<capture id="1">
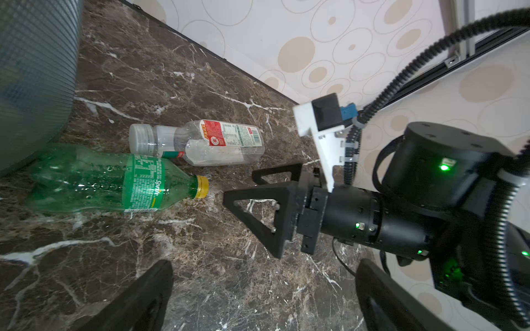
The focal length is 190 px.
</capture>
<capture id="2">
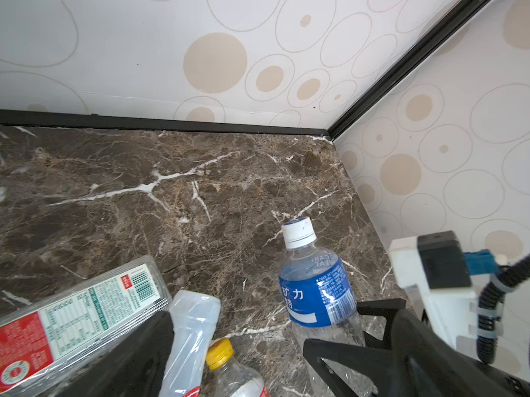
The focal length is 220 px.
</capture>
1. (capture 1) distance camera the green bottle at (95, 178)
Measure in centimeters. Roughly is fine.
approximately 17 centimeters
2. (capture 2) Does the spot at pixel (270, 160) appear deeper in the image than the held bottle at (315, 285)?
yes
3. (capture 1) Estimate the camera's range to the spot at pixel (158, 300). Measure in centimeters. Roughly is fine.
approximately 8 centimeters
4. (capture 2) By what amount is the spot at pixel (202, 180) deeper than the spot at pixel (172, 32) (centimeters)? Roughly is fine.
approximately 8 centimeters
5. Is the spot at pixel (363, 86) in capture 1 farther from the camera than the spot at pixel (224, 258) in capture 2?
yes
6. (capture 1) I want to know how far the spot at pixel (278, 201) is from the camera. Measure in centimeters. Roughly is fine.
approximately 17 centimeters
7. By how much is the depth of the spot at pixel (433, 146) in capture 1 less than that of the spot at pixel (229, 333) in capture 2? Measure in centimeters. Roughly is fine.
17 centimeters
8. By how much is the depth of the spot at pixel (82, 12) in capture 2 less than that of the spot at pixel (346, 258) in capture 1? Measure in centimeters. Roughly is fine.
26 centimeters
